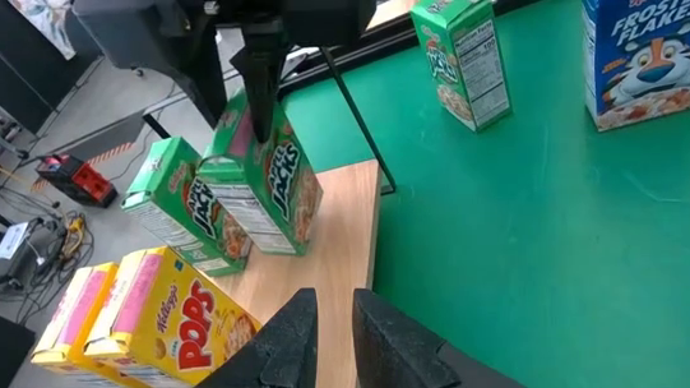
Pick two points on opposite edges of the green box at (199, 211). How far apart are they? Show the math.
Real size ≈ 12.6 cm
Edges: (141, 165), (248, 250)
Size in pixels = √((248 − 141)² + (250 − 165)²) = 137 px
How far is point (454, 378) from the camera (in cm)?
6.1
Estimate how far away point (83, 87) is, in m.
5.222
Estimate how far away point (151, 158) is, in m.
0.357
